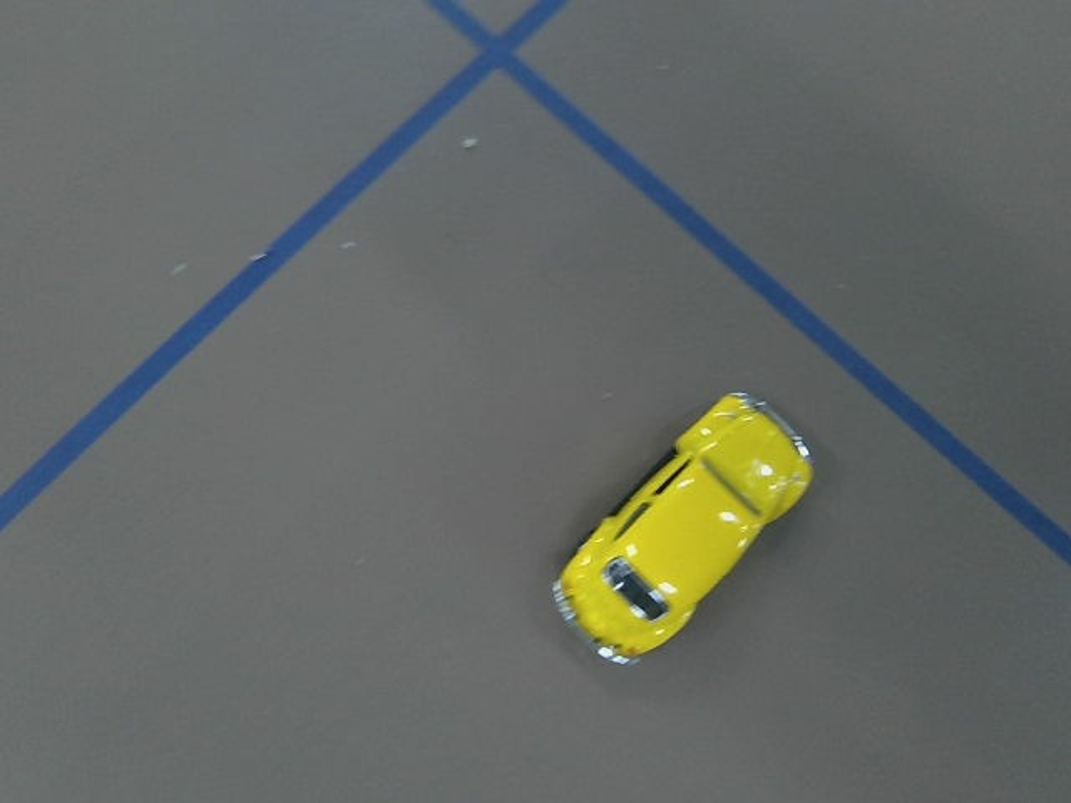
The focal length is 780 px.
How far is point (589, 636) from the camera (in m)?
0.285
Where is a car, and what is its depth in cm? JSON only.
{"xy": [633, 584], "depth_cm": 27.3}
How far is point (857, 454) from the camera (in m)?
0.324
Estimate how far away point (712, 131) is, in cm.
34.4
